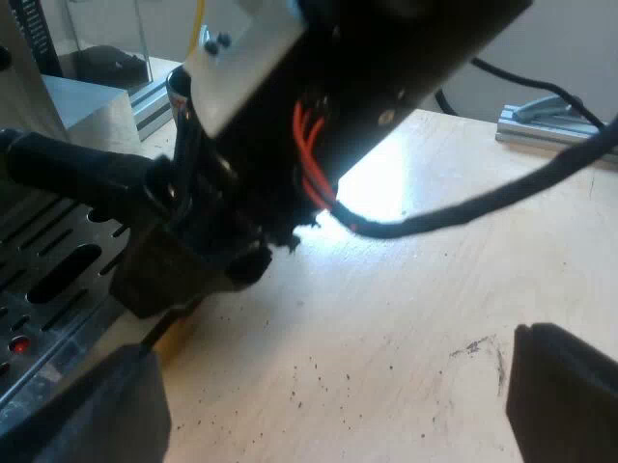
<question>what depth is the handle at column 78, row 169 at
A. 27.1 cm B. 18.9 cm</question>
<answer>A.</answer>
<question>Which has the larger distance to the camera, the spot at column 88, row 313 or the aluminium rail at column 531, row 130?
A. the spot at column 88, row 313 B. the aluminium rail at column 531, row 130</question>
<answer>B.</answer>
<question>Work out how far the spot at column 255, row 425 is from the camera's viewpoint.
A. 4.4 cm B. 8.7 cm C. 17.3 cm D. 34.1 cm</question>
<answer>D.</answer>
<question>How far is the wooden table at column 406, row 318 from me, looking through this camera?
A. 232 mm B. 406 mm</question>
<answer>B.</answer>
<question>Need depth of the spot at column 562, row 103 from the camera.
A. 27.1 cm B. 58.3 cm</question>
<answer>B.</answer>
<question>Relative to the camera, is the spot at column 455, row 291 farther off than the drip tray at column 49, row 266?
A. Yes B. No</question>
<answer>A.</answer>
